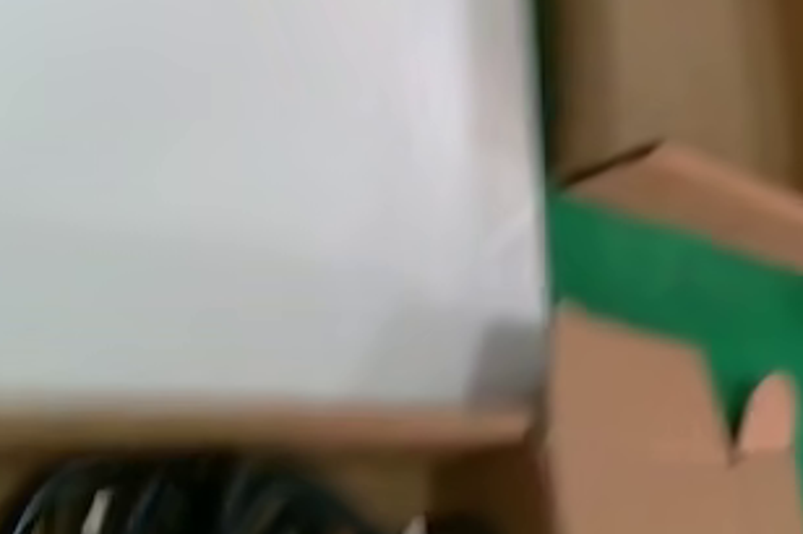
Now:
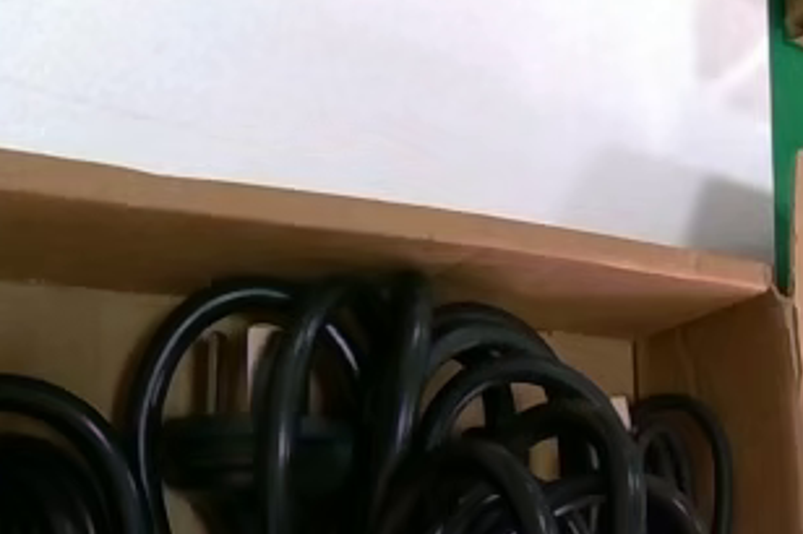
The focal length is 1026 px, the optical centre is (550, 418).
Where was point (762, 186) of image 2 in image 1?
[536, 323]
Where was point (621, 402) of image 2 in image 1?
[415, 525]
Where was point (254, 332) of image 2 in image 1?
[93, 504]
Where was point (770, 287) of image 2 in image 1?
[529, 429]
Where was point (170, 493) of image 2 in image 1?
out of view
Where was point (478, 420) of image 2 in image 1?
out of view
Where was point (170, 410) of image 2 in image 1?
out of view
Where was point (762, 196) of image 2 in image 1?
[537, 330]
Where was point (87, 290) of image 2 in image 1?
out of view
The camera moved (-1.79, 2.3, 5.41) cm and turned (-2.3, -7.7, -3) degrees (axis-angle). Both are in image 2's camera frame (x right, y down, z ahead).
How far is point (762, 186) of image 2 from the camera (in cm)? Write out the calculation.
In image 1: (536, 323)
Lens distortion: small
Without the rotation = (536, 323) rotated by (2.3, 7.7, 3) degrees = (681, 283)
Shift in y = 283 - 186 = 97 px
Pixels from centre = 283 - 418 = -135 px
Depth = (focal length · move down - pixels from centre · move ahead) / shift = (1026 · 2.3 - (-135) · 5.41) / 97 = (2359.8 - (-730.35)) / 97 = 3090.15 / 97 = 31.9 cm
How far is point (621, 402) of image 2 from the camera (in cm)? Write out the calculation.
In image 1: (415, 525)
Lens distortion: small
Without the rotation = (415, 525) rotated by (2.3, 7.7, 3) degrees = (550, 479)
Shift in y = 479 - 402 = 77 px
Pixels from centre = 479 - 418 = 61 px
Depth = (focal length · move down - pixels from centre · move ahead) / shift = (1026 · 2.3 - 61 · 5.41) / 77 = (2359.8 - 330.01) / 77 = 2029.79 / 77 = 26.4 cm
